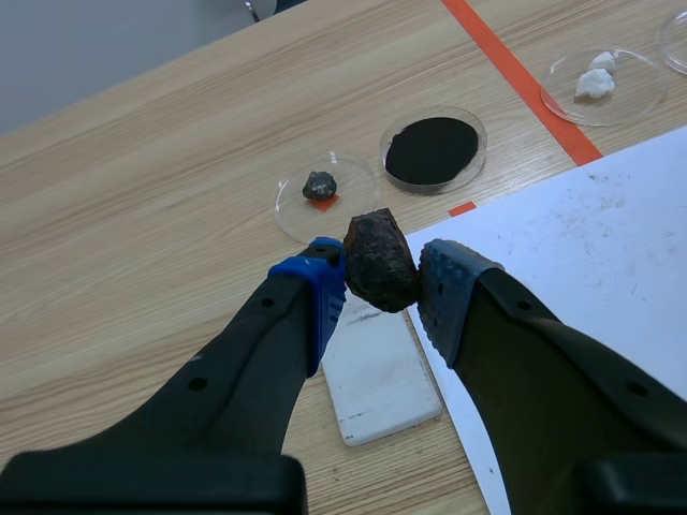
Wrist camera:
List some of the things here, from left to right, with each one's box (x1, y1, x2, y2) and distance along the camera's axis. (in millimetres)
- clear petri dish: [275, 151, 379, 244], 360 mm
- dark gray rock: [303, 172, 337, 201], 350 mm
- black powder: [385, 117, 479, 185], 360 mm
- white paper sheet: [408, 128, 687, 515], 283 mm
- clear petri dish: [541, 47, 667, 126], 339 mm
- white rock: [575, 69, 615, 99], 335 mm
- white rock: [588, 52, 616, 74], 345 mm

